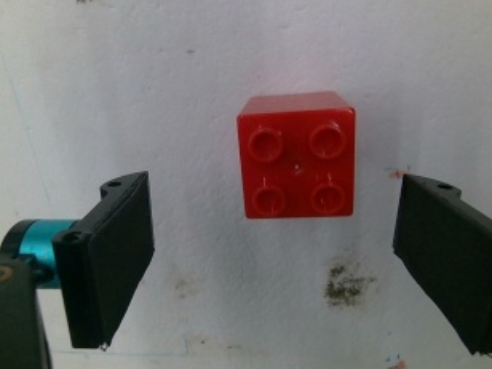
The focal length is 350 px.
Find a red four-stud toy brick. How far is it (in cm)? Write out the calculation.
Position in the image: (296, 155)
Endpoints: (242, 165), (354, 162)
Size in the image = √((354 − 242)² + (165 − 162)²) = 112 px
Actual size ≈ 3.4 cm
Distance = focal length × actual size ÷ size in the image = 350 × 3.4 ÷ 112 = 10.6 cm
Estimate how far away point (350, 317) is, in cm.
16.1
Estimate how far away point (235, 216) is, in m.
0.150
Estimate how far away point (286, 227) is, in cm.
14.9
